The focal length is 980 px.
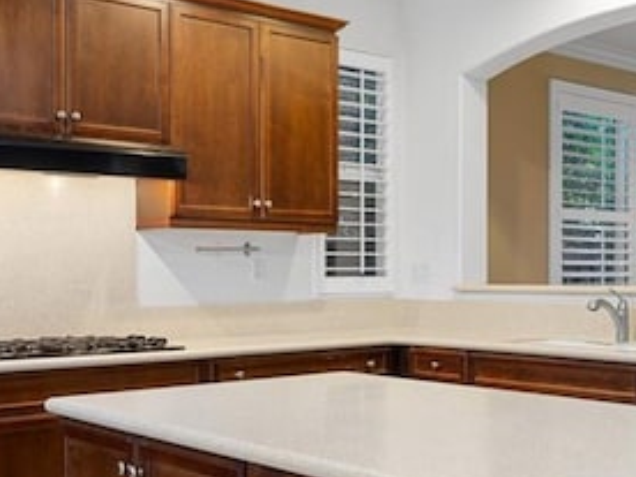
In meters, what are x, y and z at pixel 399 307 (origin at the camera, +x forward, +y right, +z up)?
(5.41, 0.46, -0.39)

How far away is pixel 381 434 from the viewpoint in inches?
76.4

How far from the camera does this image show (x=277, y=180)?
15.2 ft

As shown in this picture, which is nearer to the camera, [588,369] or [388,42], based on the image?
[588,369]

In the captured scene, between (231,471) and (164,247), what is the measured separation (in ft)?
9.10

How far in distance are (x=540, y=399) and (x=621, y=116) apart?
4.64 metres

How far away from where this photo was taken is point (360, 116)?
5.37 m

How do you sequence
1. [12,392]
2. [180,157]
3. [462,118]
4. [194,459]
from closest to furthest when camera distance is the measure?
[194,459] → [12,392] → [180,157] → [462,118]

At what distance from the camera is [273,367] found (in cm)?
421

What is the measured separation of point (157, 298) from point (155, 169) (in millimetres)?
752

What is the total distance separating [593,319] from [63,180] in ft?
8.10

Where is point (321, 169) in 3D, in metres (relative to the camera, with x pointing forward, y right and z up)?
(4.80, 0.02, 0.34)

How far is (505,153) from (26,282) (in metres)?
2.97

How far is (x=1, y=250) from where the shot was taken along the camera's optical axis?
417 centimetres

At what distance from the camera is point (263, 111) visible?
461 cm

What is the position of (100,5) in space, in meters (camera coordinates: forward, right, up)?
(4.12, -0.88, 0.95)

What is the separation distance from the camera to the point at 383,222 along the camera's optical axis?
5437 millimetres

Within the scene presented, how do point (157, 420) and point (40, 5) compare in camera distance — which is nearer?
point (157, 420)

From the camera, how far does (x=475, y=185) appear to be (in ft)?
17.1

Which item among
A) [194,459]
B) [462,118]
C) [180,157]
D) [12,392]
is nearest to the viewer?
[194,459]

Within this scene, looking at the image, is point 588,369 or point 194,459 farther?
point 588,369

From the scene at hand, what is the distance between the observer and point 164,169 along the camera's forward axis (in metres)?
4.15

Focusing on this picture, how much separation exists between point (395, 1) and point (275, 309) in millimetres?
1900
